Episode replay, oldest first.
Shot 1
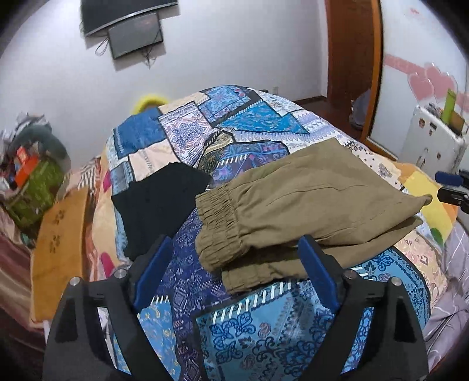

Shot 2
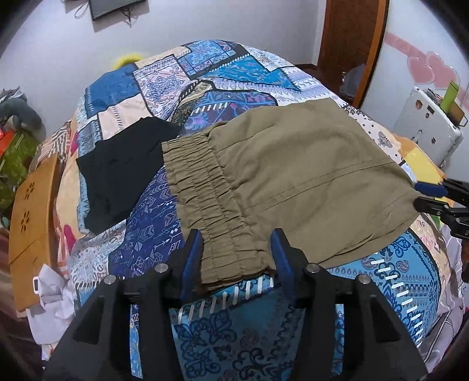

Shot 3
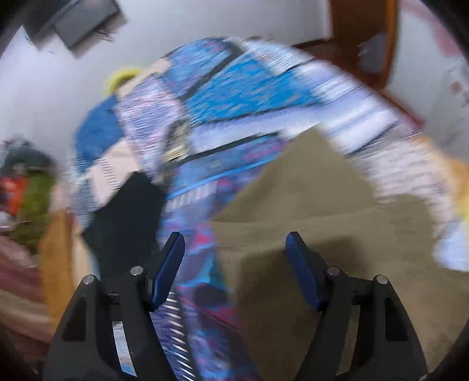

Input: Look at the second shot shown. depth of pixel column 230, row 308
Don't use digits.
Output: Four inches
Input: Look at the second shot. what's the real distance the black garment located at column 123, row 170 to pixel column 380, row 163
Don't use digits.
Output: Seventeen inches
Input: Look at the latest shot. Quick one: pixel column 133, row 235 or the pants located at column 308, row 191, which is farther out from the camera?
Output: Pixel column 133, row 235
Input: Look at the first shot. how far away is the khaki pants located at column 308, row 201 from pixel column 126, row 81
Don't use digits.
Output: Fifty-nine inches
